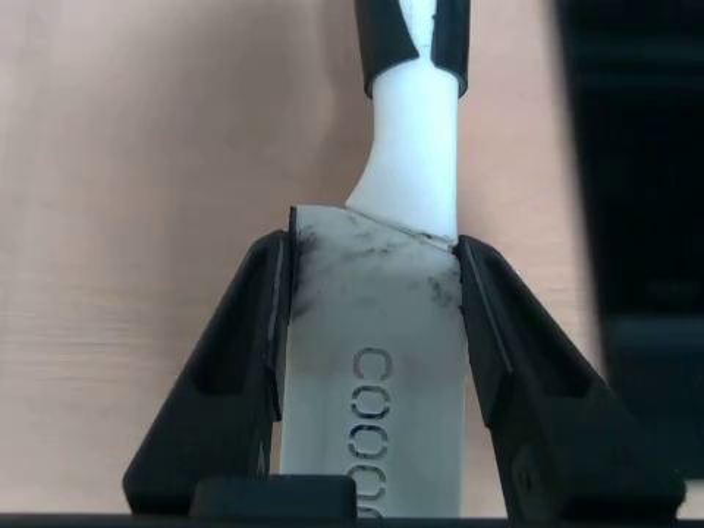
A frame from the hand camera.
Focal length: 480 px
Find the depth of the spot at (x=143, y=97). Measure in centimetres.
20.3cm
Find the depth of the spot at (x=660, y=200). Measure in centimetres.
20.6cm
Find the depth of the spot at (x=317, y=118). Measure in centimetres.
20.5cm
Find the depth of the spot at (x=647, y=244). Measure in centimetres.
20.0cm
